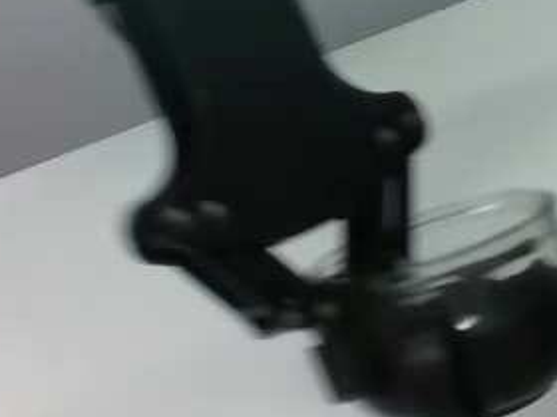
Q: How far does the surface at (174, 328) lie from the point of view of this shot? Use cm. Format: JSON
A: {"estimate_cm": 51.6}
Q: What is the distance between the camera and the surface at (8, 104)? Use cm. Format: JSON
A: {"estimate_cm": 83.8}
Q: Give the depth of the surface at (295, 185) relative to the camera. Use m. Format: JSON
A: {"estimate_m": 0.310}
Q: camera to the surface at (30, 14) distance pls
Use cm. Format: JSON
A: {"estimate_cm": 80.6}
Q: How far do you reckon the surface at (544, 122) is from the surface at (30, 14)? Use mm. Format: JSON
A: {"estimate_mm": 393}
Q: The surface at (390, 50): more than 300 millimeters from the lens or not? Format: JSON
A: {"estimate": true}
